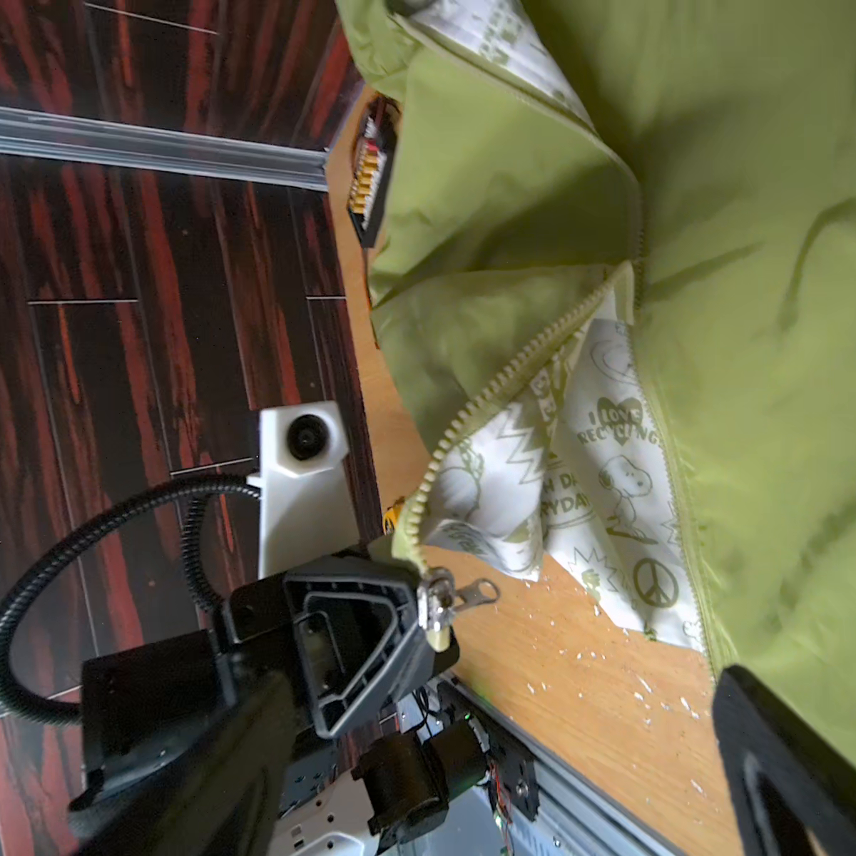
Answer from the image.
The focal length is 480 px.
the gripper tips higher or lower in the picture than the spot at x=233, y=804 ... higher
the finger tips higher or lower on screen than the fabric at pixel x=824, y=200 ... lower
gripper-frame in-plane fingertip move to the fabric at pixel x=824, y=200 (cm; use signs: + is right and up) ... 14.5, 7.5
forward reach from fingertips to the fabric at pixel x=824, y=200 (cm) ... 16.4
